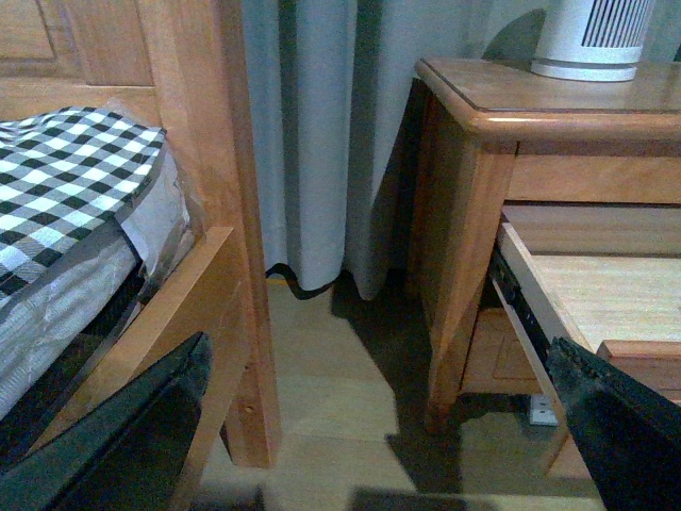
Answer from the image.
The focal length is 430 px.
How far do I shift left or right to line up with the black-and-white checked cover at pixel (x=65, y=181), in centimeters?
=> left by 17.8 centimetres
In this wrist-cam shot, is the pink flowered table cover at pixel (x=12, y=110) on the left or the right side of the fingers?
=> no pink flowered table cover in this image
